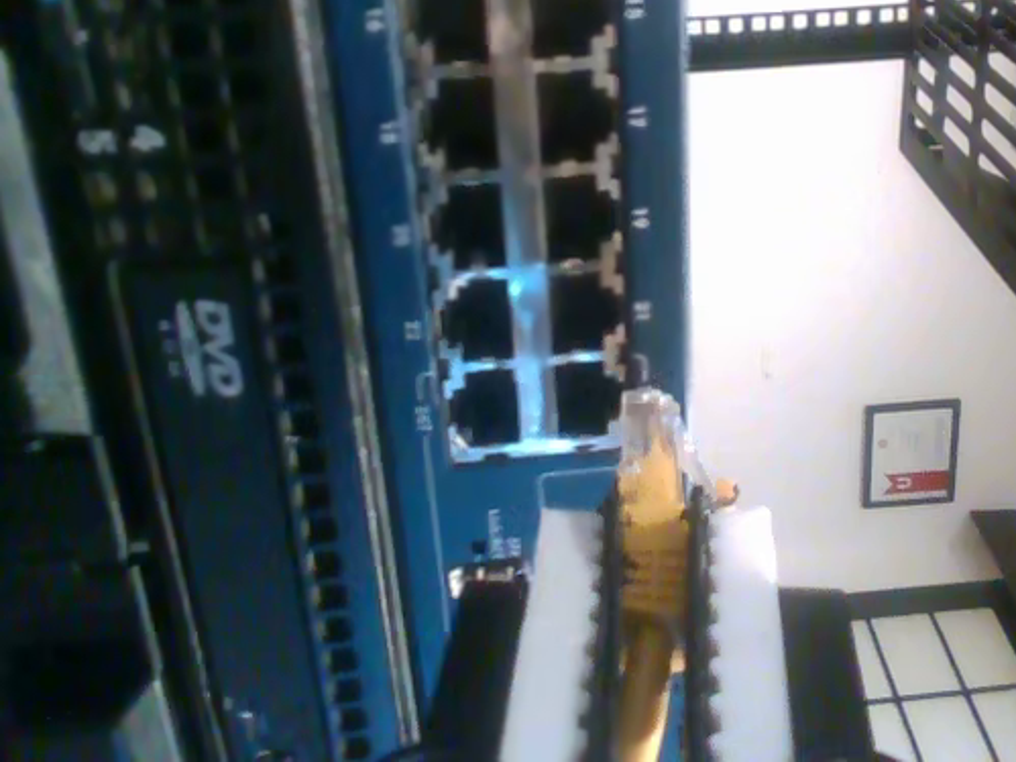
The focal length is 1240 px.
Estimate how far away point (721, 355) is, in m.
4.837
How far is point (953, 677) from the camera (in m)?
4.624
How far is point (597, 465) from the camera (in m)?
0.184
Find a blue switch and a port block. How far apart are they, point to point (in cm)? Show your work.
Blue switch: at (349, 90), depth ≈ 15.4 cm
Port block: at (514, 133), depth ≈ 16.0 cm
Offset in the image plane ≈ 2.0 cm
Depth offset = 16.0 - 15.4 = 0.6 cm
Straight-line distance = √(offset in the image plane² + depth offset²) = √(2.0² + 0.6²) = 2.1 cm
